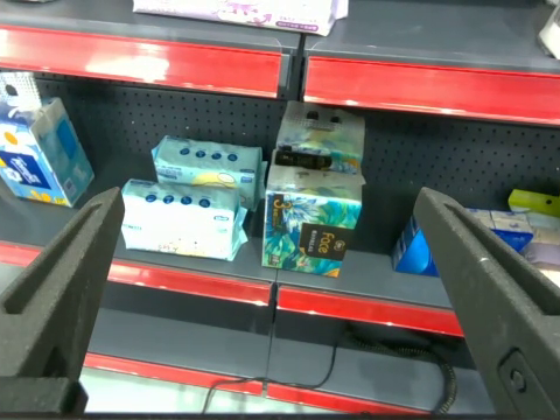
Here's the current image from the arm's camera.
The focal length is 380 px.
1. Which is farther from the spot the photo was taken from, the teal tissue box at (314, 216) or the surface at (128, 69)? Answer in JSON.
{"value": "teal tissue box at (314, 216)"}
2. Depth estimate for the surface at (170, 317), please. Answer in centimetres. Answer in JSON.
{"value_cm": 96.5}
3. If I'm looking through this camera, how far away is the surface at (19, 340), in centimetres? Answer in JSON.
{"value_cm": 6.8}
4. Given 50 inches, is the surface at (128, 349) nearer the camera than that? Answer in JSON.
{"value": true}
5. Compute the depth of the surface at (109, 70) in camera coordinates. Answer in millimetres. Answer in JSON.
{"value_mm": 364}
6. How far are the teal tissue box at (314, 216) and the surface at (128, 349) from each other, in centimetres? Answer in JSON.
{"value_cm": 64.6}
